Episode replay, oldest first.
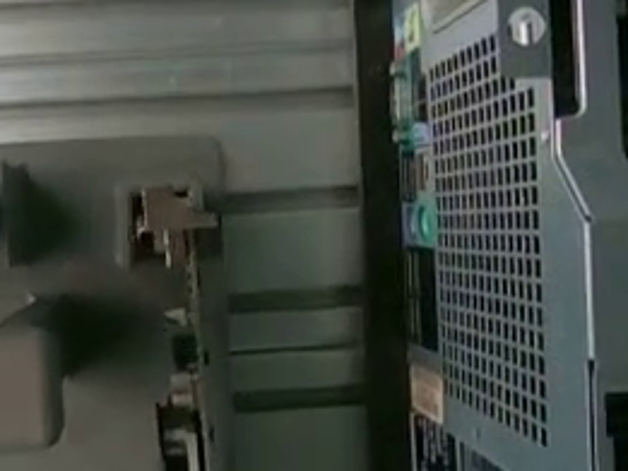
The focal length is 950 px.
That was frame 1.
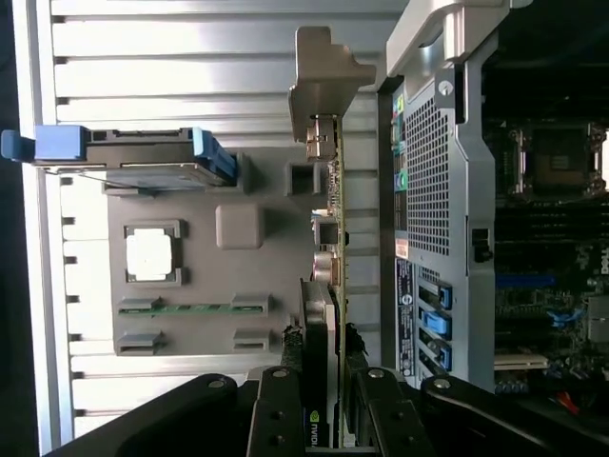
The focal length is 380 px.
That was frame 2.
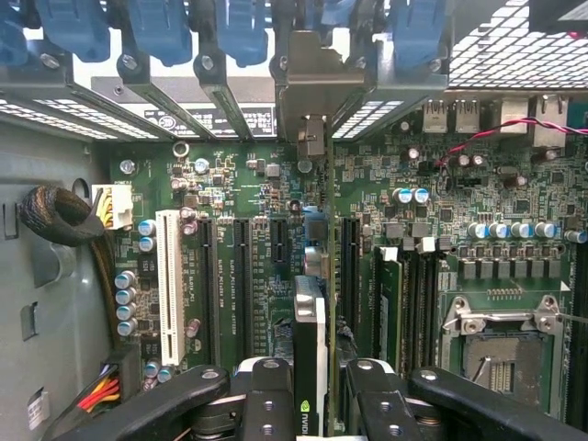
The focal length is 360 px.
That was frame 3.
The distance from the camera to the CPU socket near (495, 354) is 21.9 centimeters.
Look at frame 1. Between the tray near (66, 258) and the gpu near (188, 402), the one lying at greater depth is the tray.
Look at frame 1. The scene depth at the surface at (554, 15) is 23.9 centimeters.
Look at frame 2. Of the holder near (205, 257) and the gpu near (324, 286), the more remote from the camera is the holder.
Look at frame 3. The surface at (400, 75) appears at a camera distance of 9.8 centimeters.
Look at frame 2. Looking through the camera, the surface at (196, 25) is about 37.3 centimeters away.
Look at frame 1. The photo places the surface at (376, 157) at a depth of 36.9 centimeters.
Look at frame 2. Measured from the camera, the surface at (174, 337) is 37.8 centimeters away.
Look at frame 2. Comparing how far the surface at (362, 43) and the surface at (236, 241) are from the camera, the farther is the surface at (362, 43).
